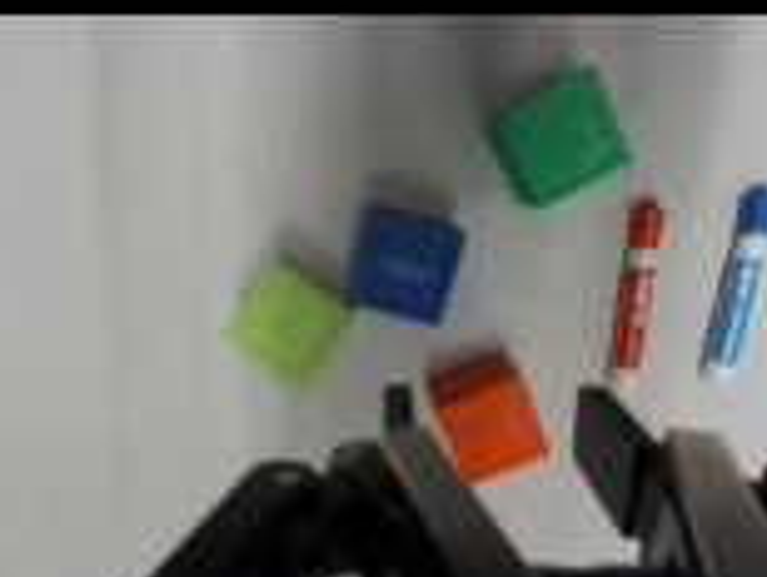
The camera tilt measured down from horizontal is 80°.
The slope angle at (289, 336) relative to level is 1°.
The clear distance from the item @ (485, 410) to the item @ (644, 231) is 63 mm.
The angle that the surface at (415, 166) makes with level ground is 0°.
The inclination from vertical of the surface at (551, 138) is 87°.
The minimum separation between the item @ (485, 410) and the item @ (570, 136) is 96 mm.
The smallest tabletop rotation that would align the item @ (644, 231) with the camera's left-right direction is 87°.
